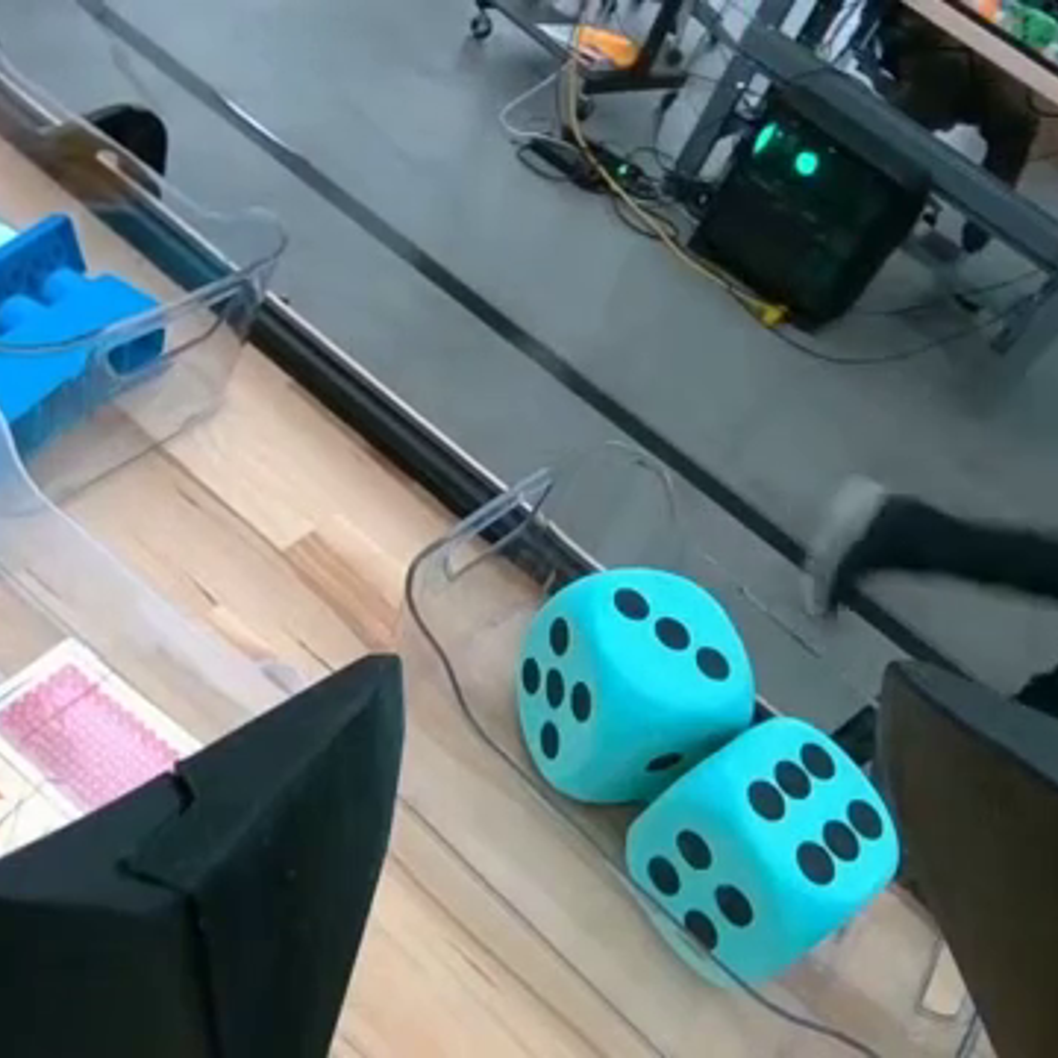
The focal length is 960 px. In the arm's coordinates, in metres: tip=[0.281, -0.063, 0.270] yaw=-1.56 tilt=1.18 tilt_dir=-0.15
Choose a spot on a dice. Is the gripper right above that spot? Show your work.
Dice: at (636, 665)
Going straight down, the gripper lands: below the image
Gap right in the image ≈ 0.105 m
Gap up in the image ≈ 0.178 m
Image right, in the arm's axes = (cos(yaw), sin(yaw)) = (cos(-1.56), sin(-1.56)) = (0.011, -1.000)
Image up, in the arm's axes = (-sin(yaw), cos(yaw)) = (1.000, 0.011)
Move = gap right · image right + gap up · image up = 0.105 · (0.011, -1.000) + 0.178 · (1.000, 0.011) = (0.179, -0.103) m
Goal = tip + move = (0.281, -0.063) + (0.179, -0.103) = (0.460, -0.166) m
Distance to move = √(0.179² + (-0.103)²) = 0.207 m
Lined up (within 0.02 m)? 0.207 ≥ 0.02, so no
